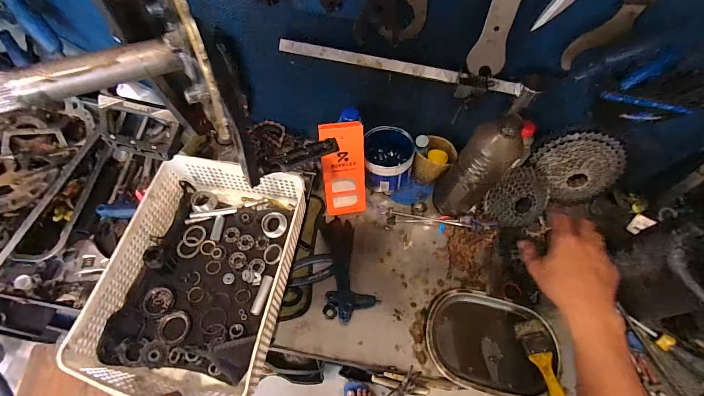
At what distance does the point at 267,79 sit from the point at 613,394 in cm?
63.0

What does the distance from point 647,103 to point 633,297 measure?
0.367 meters

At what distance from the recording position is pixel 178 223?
590mm

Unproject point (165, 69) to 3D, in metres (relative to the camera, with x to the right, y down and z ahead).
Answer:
(-0.138, -0.095, 0.252)

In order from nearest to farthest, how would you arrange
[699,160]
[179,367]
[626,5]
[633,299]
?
1. [626,5]
2. [179,367]
3. [699,160]
4. [633,299]

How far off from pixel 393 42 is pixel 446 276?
16.36 inches

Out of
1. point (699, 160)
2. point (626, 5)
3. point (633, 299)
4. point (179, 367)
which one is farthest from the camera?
point (633, 299)

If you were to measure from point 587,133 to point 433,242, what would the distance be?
32.8 cm

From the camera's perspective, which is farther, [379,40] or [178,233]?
[178,233]

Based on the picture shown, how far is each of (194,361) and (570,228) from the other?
547mm

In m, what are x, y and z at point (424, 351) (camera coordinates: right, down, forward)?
(0.122, 0.258, 0.575)

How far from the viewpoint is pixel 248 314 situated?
0.518 meters

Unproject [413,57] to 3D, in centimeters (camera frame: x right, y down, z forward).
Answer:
(9.1, -20.6, 50.1)

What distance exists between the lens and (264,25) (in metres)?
0.533

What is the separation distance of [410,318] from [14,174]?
71.4 centimetres

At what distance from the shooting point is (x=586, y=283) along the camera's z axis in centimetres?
41.7

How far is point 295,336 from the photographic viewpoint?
58.0 cm

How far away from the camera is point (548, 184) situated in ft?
2.142

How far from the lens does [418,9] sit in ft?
1.480

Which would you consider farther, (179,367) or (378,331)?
(378,331)

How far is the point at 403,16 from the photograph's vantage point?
0.459 m

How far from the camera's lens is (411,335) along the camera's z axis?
23.11 inches

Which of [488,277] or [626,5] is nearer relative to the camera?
[626,5]
